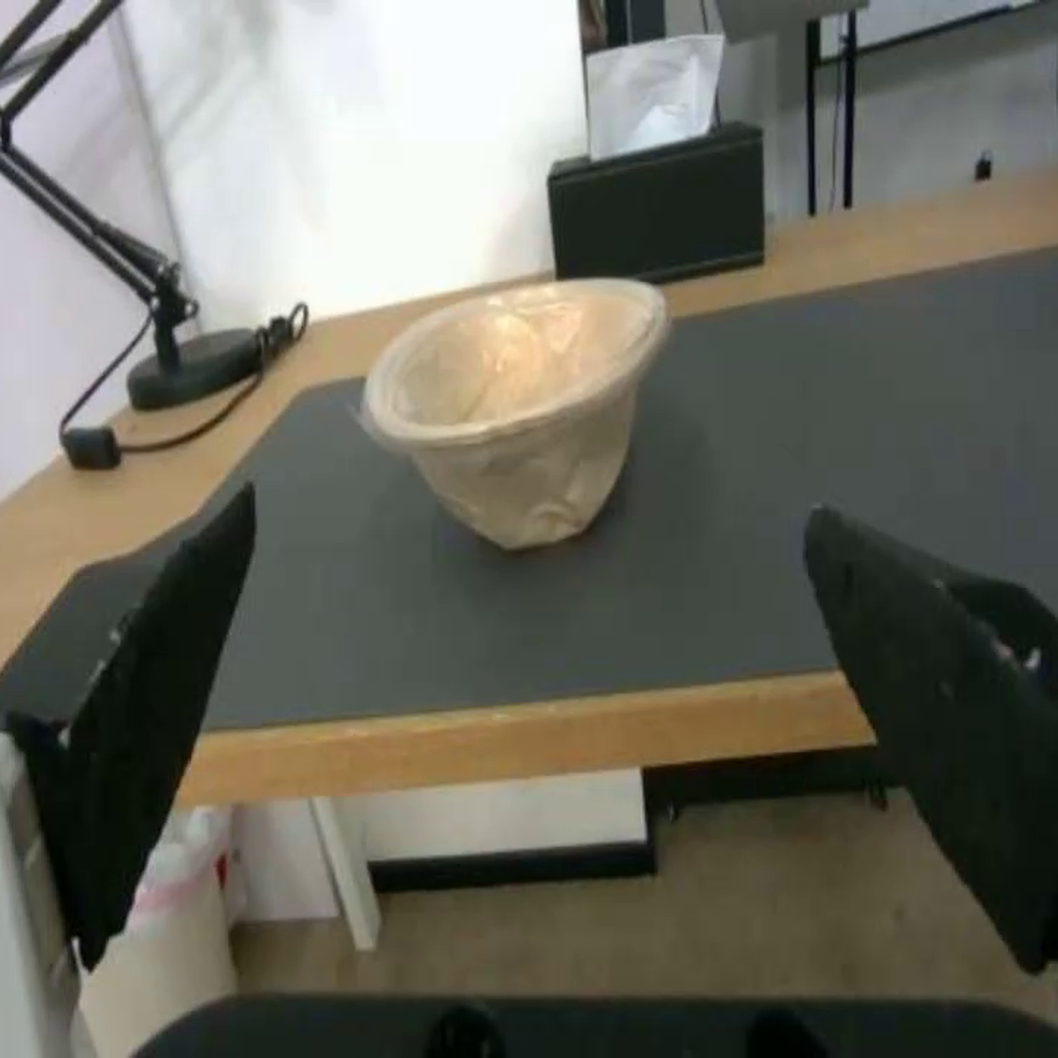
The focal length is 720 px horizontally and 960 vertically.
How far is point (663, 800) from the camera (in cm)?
128.2
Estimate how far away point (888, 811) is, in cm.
119.3
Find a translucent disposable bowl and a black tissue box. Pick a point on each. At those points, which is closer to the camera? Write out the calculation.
Translucent disposable bowl: pixel (475, 428), depth ~ 28.1 cm
Black tissue box: pixel (661, 215), depth ~ 67.3 cm
Compare the depths: 28.1 < 67.3
Answer: translucent disposable bowl
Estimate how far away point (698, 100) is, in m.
0.693
